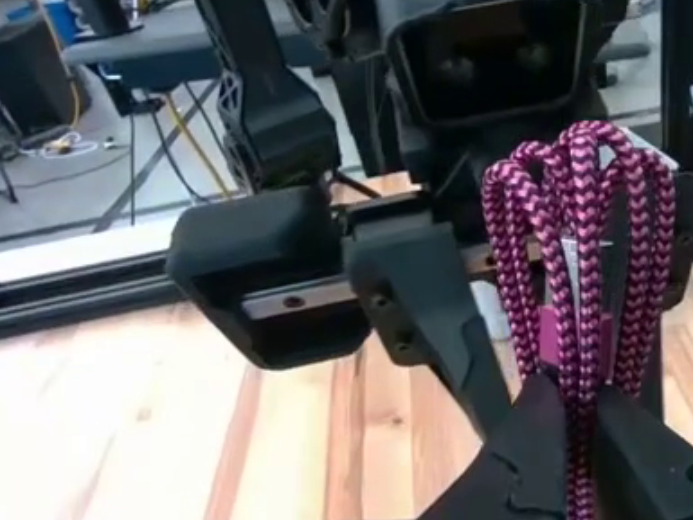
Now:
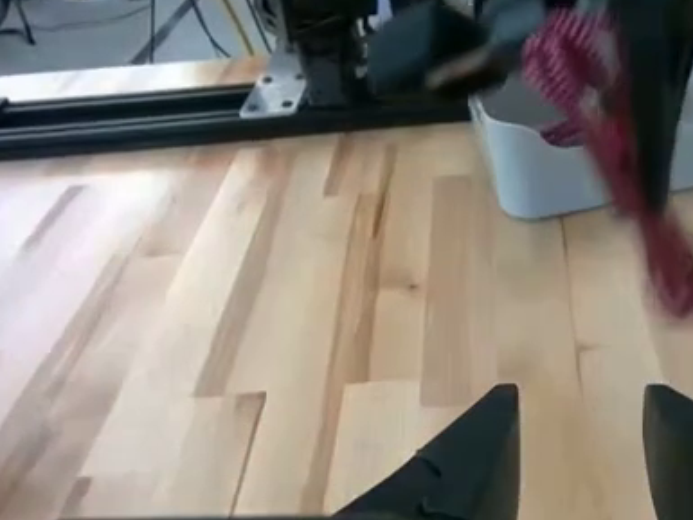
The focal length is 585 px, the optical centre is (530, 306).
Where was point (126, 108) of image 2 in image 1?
[112, 274]
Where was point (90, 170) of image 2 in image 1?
[78, 339]
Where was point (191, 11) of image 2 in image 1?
[165, 158]
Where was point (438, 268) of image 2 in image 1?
[420, 399]
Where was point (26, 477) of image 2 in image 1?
out of view
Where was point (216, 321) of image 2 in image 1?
[209, 479]
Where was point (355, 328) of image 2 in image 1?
[345, 470]
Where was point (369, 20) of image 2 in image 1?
[337, 172]
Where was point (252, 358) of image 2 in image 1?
[247, 515]
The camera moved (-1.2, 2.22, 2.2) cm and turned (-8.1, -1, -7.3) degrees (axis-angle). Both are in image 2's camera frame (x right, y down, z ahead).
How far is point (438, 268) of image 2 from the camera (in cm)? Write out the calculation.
Match in image 1: (420, 399)
Lens distortion: small
Corrected for the turn = (420, 399) rotated by (8.1, 1, 7.3) degrees = (426, 302)
Disparity in y = 302 − 268 = 34 px
Pixels from centre = 302 − 306 = -4 px
Depth = (focal length × move down − pixels from centre × move ahead) ÷ disparity = (585 × 2.22 − (-4) × 2.2) ÷ 34 = (1298.7 − (-8.8)) ÷ 34 = 1307.5 ÷ 34 = 38.5 cm
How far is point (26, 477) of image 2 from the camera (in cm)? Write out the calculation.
Match in image 1: out of view, so can't triangulate
Estimated depth ≈ 29.6 cm
